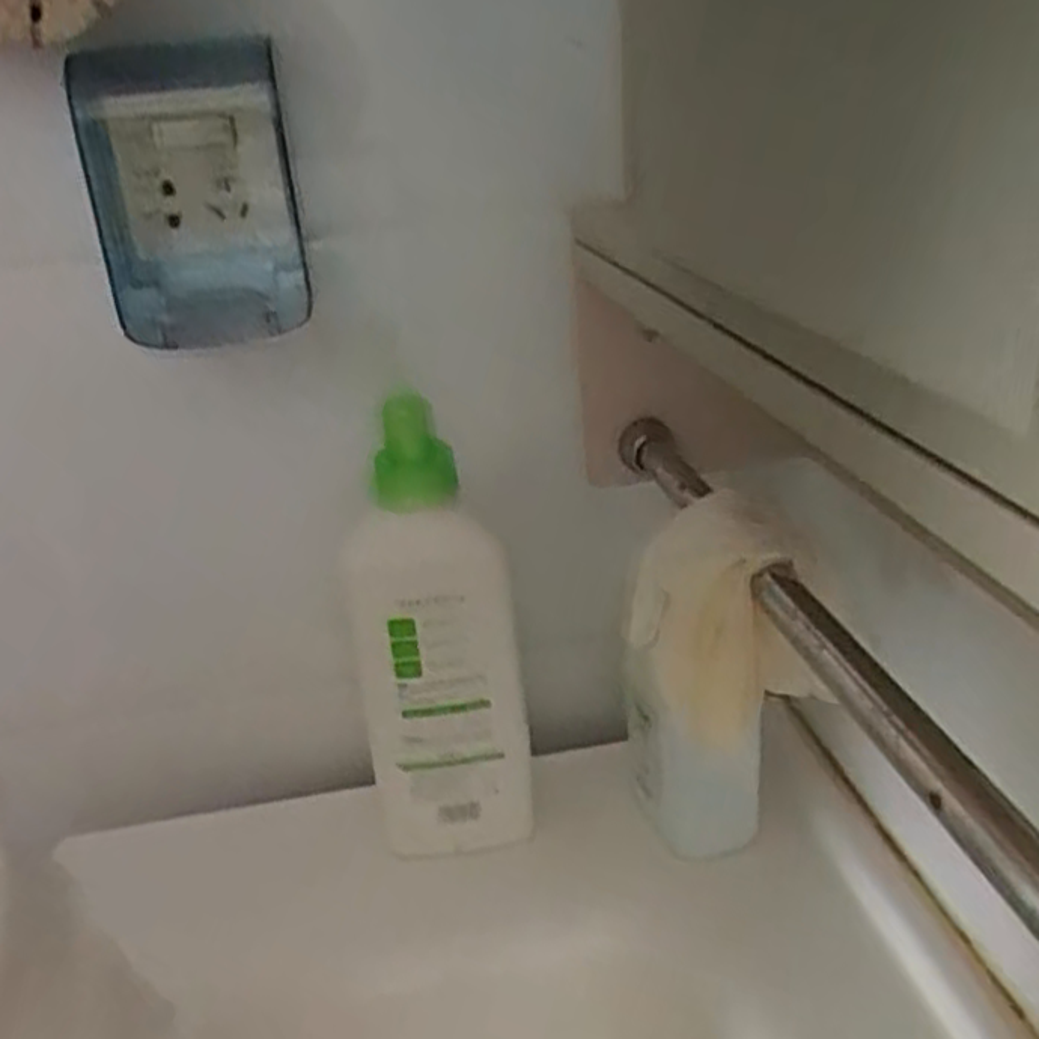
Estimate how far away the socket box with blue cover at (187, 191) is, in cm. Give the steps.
Endpoints: (159, 42), (212, 348)
Physical size: about 16.2 cm
Apparent size = sqrt((212 - 159)^2 + (348 - 42)^2) = 311 px
Focal length: about 1030 px
Depth = focal length * physical size / apparent size = 1030 * 16.2 / 311 = 53.7 cm
